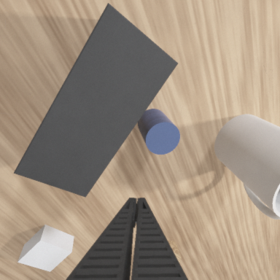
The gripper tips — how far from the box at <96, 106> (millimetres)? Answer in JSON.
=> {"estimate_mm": 65}
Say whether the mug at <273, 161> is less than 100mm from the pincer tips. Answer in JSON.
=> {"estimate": false}
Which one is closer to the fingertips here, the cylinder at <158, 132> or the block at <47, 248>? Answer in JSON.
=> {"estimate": "cylinder"}
